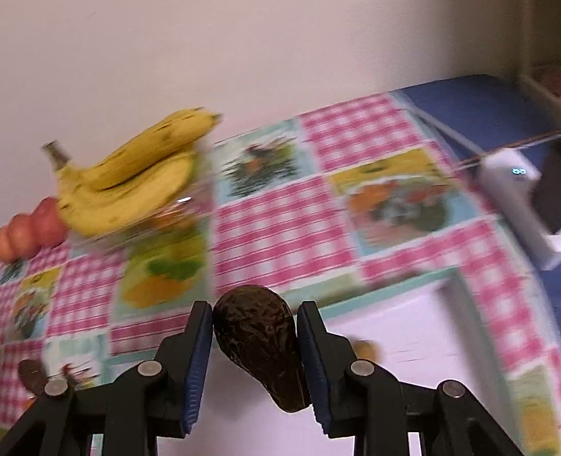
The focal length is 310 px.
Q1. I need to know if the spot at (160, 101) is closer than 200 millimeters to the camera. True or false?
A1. False

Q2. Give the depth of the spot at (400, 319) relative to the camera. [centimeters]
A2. 20.6

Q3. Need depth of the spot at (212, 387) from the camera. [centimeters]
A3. 21.1

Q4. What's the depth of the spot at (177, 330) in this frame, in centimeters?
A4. 25.0

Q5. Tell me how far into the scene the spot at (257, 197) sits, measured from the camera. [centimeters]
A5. 33.4

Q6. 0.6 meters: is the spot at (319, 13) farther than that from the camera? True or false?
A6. False

